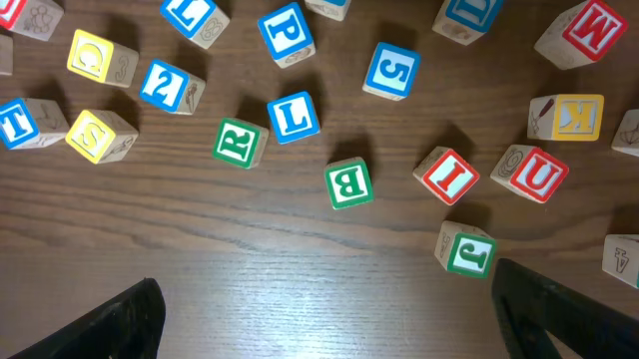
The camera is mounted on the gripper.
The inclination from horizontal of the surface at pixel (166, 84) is 1°.
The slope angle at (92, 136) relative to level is 1°.
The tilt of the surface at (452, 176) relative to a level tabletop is 0°.
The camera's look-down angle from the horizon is 81°.
